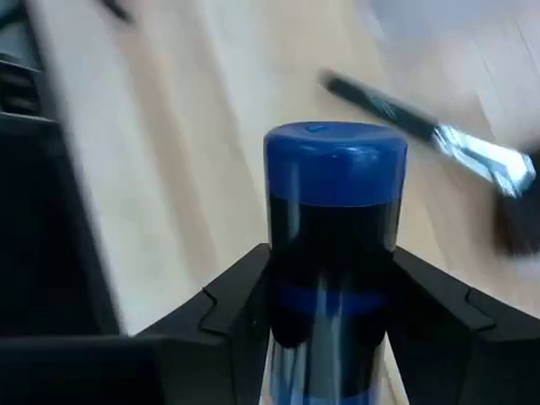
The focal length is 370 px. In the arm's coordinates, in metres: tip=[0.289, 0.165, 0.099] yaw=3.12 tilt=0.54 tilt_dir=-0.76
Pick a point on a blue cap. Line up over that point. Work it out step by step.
Blue cap: pixel (333, 159)
Spot straight below the gripper: (333, 262)
Gap right in the image ≈ 0.011 m
Gap up in the image ≈ 0.026 m
Image right, in the arm's axes = (cos(yaw), sin(yaw)) = (cos(3.12), sin(3.12)) = (-1.000, 0.022)
Image up, in the arm's axes = (-sin(yaw), cos(yaw)) = (-0.022, -1.000)
Move = gap right · image right + gap up · image up = 0.011 · (-1.000, 0.022) + 0.026 · (-0.022, -1.000) = (-0.012, -0.026) m
New position = tip + move = (0.289, 0.165) + (-0.012, -0.026) = (0.277, 0.139) m
Length of the move = √((-0.012)² + (-0.026)²) = 0.029 m
Lined up before the move (within 0.02 m)? 0.029 ≥ 0.02, so no
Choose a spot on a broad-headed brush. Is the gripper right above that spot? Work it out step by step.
Broad-headed brush: pixel (468, 152)
Spot straight below the gripper: (333, 262)
Gap right in the image ≈ 0.038 m
Gap up in the image ≈ 0.042 m
Image right, in the arm's axes = (cos(yaw), sin(yaw)) = (cos(3.12), sin(3.12)) = (-1.000, 0.022)
Image up, in the arm's axes = (-sin(yaw), cos(yaw)) = (-0.022, -1.000)
Move = gap right · image right + gap up · image up = 0.038 · (-1.000, 0.022) + 0.042 · (-0.022, -1.000) = (-0.039, -0.041) m
New position = tip + move = (0.289, 0.165) + (-0.039, -0.041) = (0.250, 0.124) m
Length of the move = √((-0.039)² + (-0.041)²) = 0.057 m
Lined up (within 0.02 m)? 0.057 ≥ 0.02, so no
